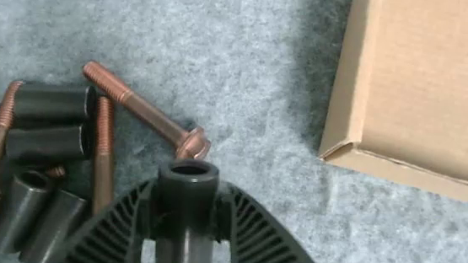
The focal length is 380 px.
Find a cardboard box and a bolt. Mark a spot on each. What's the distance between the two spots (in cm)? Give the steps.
Cardboard box: pixel (397, 121), depth ≈ 18.3 cm
Bolt: pixel (191, 144), depth ≈ 16.8 cm
Gap in the image plane ≈ 9.8 cm
Depth gap = 18.3 - 16.8 = 1.5 cm
Distance = sqrt(gap in the image plane^2 + depth gap^2) = sqrt(9.8^2 + 1.5^2) = 9.9 cm
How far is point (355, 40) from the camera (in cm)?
16.4
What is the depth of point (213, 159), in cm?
18.1
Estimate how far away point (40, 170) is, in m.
0.172
